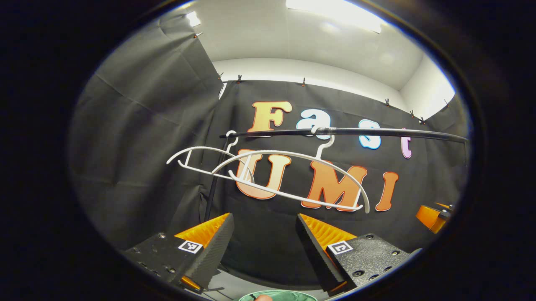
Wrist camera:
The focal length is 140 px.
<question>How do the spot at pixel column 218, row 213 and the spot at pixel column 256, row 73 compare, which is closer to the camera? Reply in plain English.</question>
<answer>The spot at pixel column 218, row 213.</answer>
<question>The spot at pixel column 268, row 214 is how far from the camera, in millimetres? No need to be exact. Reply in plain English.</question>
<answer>That's 719 mm.</answer>
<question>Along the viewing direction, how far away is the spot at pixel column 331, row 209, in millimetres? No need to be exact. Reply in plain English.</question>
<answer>I'd say 648 mm.</answer>
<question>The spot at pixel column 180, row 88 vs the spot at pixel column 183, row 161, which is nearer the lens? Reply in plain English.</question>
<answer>The spot at pixel column 180, row 88 is nearer.</answer>
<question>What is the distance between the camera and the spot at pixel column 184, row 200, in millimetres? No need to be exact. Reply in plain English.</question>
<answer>Roughly 735 mm from the viewpoint.</answer>
